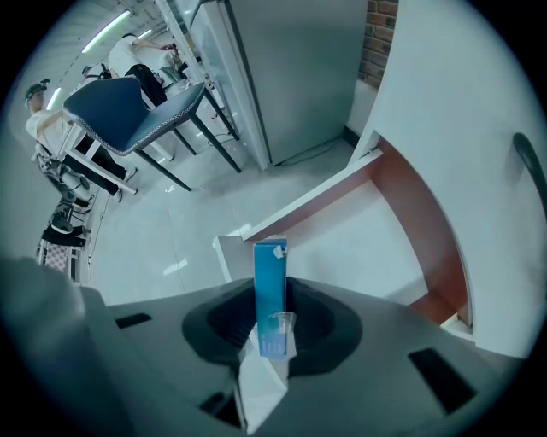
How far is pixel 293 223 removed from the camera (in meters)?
0.271

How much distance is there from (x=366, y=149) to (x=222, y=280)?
0.654 meters

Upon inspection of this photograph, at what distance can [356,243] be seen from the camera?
23.1cm

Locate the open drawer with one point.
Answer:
(419, 223)

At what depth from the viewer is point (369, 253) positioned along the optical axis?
21.8cm

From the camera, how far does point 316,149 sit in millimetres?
652

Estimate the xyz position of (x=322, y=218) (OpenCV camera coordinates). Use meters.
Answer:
(0.104, 0.004, 0.266)

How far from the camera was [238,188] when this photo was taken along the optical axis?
65.2 cm

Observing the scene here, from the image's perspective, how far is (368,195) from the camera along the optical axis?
225mm

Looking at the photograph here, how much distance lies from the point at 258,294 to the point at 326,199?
19.6cm

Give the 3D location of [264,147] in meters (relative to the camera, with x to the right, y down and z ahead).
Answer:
(-0.040, -0.288, 0.490)

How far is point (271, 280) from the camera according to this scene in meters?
0.089

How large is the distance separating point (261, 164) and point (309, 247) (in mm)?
462

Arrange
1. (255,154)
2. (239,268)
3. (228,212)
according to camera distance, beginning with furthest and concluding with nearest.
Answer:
(228,212), (255,154), (239,268)

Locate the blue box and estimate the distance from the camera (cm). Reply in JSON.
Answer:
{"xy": [271, 282], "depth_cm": 8.9}

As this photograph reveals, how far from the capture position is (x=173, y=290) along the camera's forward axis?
53.9 centimetres

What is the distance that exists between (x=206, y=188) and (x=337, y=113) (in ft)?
2.609

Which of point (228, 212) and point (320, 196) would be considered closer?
point (320, 196)

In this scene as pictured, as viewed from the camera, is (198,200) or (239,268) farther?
(198,200)
